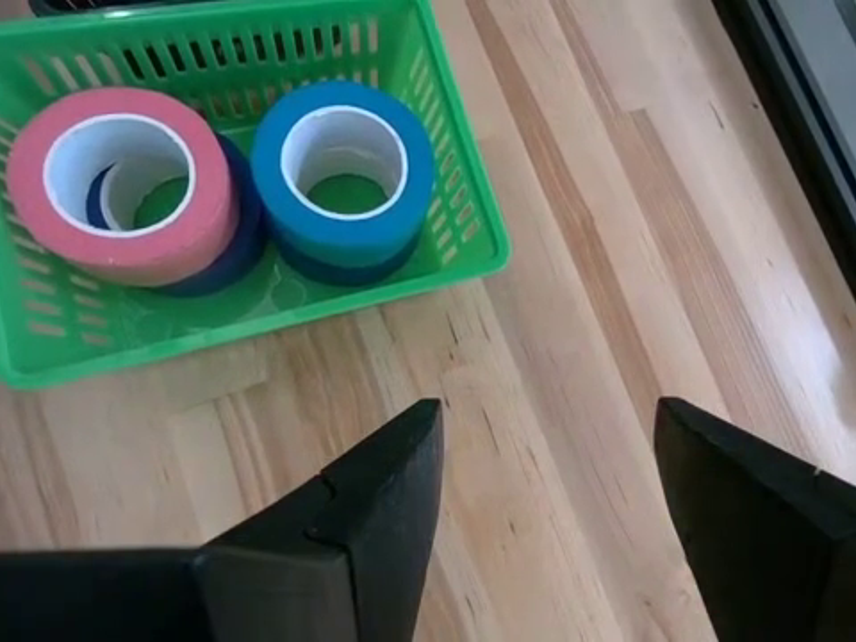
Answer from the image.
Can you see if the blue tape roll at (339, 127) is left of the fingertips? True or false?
True
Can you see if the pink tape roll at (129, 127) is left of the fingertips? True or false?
True
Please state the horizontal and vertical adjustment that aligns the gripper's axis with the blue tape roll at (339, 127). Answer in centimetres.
The alignment correction needed for the blue tape roll at (339, 127) in the tool frame is 6.9 centimetres left and 4.9 centimetres up.
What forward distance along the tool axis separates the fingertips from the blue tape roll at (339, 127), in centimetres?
About 12.2 centimetres, forward only.
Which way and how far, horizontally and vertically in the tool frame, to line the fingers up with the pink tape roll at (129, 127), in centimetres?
To line the gripper up with the pink tape roll at (129, 127) in its own frame, it should move 13.1 centimetres left and 5.0 centimetres up.
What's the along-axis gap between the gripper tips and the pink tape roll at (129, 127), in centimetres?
The pink tape roll at (129, 127) is 9.8 centimetres ahead.
